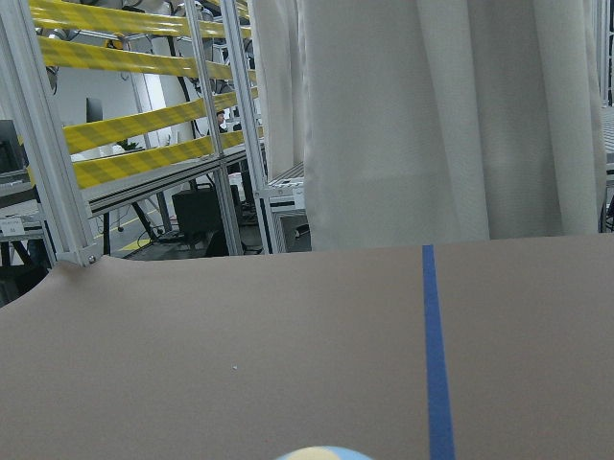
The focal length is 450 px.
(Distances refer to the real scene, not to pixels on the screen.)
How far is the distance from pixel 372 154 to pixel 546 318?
2.446 feet

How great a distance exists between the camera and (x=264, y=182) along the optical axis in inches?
43.01

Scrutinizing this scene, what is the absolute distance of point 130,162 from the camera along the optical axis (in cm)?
166.0

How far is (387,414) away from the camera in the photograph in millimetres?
217

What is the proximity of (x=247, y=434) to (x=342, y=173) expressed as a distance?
824 mm

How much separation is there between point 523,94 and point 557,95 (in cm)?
10.1

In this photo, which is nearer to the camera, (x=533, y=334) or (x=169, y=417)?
(x=169, y=417)

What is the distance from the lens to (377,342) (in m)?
0.283

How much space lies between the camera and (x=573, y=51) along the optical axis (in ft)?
2.580

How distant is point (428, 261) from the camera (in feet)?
1.312

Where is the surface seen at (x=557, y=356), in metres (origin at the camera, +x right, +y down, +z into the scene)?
(0.135, 0.068, 0.240)

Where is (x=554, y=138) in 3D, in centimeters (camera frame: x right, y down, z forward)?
(46.4, -17.6, 83.6)

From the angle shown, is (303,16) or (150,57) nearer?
(303,16)

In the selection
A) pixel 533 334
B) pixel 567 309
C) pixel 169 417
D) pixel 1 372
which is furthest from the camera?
pixel 1 372

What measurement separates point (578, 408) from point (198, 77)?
2267 mm

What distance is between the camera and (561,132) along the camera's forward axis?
0.823 metres

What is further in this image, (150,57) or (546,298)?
(150,57)

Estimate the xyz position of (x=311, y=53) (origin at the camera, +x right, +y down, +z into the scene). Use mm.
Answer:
(9, -382, 951)

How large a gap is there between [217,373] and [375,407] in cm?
10.5

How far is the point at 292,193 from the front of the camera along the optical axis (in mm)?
1069

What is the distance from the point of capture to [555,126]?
0.828 metres

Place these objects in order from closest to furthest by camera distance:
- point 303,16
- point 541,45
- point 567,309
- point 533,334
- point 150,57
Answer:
point 533,334 → point 567,309 → point 541,45 → point 303,16 → point 150,57

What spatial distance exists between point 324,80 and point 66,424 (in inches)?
33.35
